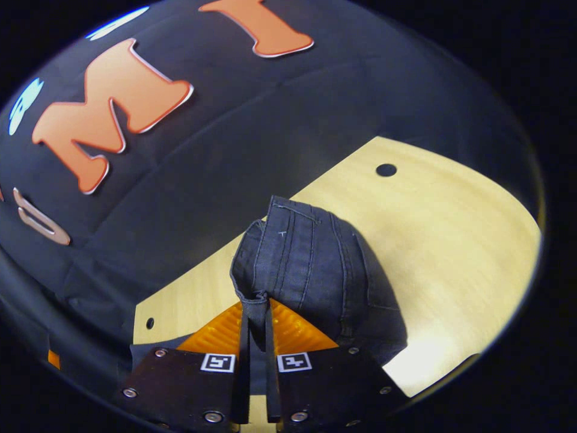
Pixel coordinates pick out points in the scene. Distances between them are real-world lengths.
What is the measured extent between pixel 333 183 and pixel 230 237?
1.092 feet

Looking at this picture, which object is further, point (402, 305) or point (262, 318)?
point (402, 305)

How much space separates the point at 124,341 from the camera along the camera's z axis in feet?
1.51

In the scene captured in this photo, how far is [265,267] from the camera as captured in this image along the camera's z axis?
0.16 metres

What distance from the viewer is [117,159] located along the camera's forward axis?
0.27m

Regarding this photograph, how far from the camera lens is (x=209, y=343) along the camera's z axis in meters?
0.07

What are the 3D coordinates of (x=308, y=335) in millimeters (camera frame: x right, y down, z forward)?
(15, 73, 86)

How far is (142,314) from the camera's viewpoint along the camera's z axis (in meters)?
0.50

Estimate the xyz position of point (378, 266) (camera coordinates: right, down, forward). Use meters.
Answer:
(0.150, 0.089, 0.280)

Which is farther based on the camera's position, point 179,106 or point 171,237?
point 171,237

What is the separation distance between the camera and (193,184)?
15.56 inches

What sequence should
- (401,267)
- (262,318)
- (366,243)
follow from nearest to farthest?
(262,318) < (401,267) < (366,243)

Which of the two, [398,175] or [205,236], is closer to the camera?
[398,175]

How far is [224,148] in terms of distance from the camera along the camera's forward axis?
376mm

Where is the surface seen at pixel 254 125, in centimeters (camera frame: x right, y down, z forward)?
(-6.5, -22.7, 37.2)

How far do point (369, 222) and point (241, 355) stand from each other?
34.3cm

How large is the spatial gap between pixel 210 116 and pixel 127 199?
0.975 feet

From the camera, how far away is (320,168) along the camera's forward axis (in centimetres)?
51.5

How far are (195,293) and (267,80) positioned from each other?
633mm

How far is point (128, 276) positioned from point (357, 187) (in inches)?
31.90

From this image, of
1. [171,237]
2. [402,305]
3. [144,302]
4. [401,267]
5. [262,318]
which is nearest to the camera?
[262,318]

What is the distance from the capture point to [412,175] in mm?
365

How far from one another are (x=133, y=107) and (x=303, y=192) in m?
0.47
